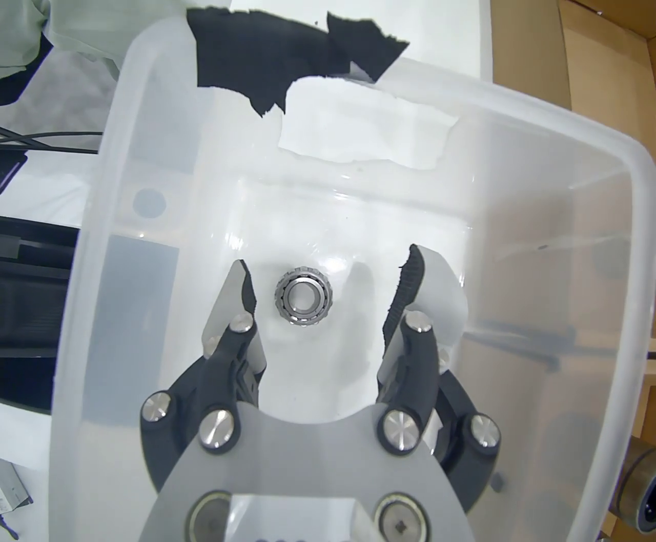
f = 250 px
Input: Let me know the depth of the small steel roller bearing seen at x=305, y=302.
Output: 6.3in
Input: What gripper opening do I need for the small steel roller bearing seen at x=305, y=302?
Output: 1.4in
